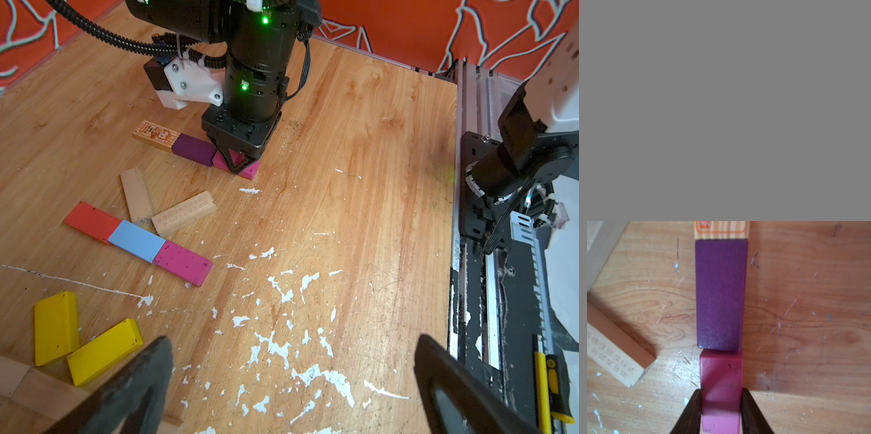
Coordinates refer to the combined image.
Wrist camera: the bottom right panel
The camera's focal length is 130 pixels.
Q: The gripper should point straight at the printed block @ (722, 227). How far must it move in each in-plane direction?
A: 0.001 m to the left / 0.100 m up
Q: how much to move the arm left or right and up or down so it lines up with the purple block @ (720, 292)
A: 0.001 m to the left / 0.070 m up
Q: Can you tell how far the purple block @ (720, 292) is from the camera?
A: 0.073 m
Q: In this picture, how far from the camera is the printed block @ (722, 227)?
A: 0.066 m
